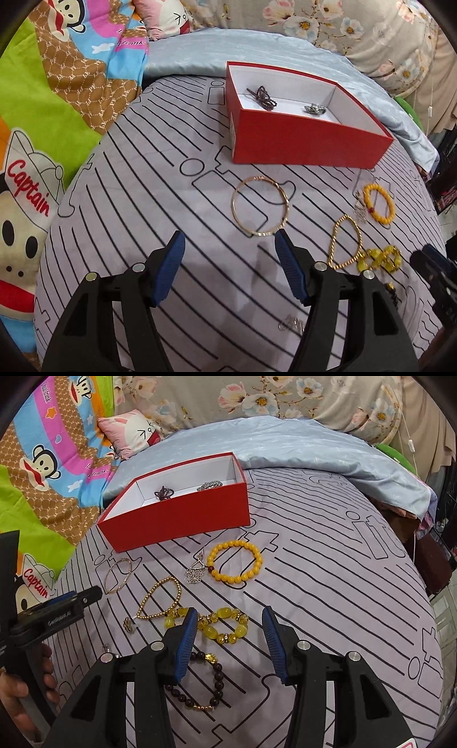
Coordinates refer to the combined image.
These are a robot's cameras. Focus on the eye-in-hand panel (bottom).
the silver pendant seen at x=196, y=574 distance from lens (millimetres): 205
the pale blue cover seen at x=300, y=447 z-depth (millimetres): 393
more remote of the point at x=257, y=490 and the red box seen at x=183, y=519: point at x=257, y=490
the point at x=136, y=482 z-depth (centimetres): 33
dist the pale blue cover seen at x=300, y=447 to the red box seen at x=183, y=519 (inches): 17
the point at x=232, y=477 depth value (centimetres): 35
